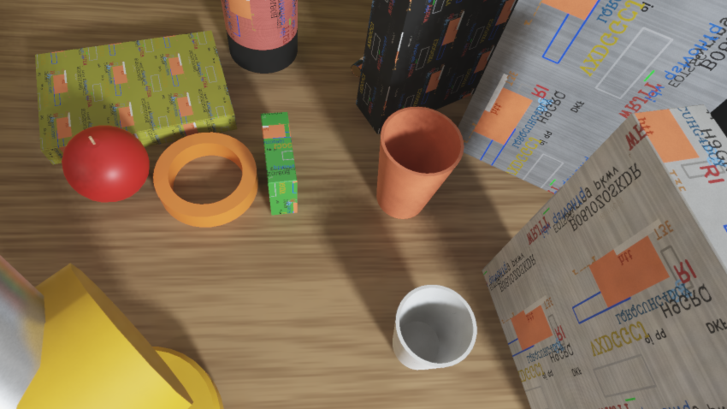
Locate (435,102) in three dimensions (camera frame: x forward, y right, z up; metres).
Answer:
(0.599, 0.090, 0.128)

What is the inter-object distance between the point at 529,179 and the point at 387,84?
0.686 feet

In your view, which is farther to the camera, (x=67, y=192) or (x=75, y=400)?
(x=67, y=192)

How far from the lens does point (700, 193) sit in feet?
0.859

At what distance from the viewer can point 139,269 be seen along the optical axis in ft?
1.559

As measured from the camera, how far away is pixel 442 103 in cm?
61.3

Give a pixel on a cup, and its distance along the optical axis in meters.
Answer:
[416,151], 0.520 meters

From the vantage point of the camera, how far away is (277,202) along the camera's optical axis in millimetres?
496

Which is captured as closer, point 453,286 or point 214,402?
point 214,402

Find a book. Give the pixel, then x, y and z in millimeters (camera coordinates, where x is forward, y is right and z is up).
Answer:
(133, 91), at (542, -259, 128)

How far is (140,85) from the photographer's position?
54.6cm

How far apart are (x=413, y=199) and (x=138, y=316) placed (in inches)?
11.32

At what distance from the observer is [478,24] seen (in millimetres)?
506

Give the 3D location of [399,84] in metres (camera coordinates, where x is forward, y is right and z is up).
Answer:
(0.520, 0.039, 0.130)

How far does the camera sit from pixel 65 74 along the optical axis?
0.541m

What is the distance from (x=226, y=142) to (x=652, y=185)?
409 mm

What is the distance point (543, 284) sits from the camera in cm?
40.4

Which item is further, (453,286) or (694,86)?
(453,286)

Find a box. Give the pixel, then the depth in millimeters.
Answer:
(280,163), 472 millimeters

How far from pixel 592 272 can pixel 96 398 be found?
0.311m
